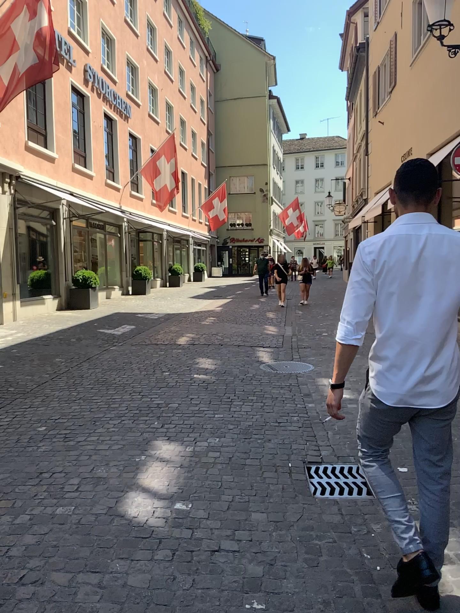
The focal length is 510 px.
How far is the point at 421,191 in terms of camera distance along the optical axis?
6.34 feet

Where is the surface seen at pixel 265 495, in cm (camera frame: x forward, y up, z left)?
(301, -112, -21)

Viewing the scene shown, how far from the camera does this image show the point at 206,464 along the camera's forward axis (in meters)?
3.46

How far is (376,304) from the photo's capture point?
196 centimetres

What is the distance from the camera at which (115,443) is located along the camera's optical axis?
152 inches

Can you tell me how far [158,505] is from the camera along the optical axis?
9.43ft

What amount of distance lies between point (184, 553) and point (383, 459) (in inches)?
40.9

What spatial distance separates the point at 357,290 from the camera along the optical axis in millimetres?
1942

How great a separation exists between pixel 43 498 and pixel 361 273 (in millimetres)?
2285

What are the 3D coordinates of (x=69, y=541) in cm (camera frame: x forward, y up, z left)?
(250, -116, 79)

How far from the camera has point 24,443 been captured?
3928 mm

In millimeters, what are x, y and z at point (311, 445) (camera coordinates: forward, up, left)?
(3867, -1062, -607)

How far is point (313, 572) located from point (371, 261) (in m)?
1.41

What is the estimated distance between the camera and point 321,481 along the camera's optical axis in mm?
3238

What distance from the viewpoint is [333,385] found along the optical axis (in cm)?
210

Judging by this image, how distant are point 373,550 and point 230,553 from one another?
0.69m

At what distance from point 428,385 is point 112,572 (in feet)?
5.13
